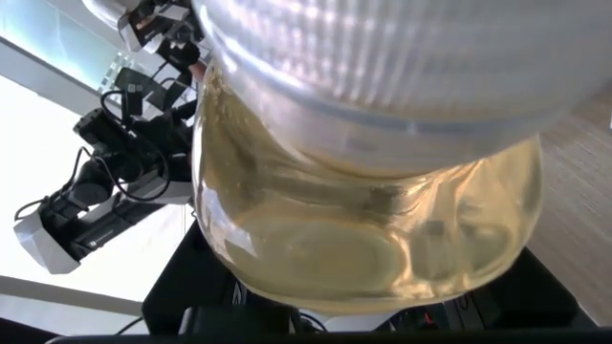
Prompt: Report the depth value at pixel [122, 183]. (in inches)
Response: 17.9 in

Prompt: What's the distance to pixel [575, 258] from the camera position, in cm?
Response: 30.6 cm

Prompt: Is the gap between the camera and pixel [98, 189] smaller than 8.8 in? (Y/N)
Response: N

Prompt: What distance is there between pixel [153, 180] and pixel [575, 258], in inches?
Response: 20.3 in

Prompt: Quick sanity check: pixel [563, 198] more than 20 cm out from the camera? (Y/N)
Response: Y

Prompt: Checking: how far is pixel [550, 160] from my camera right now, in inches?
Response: 14.3 in

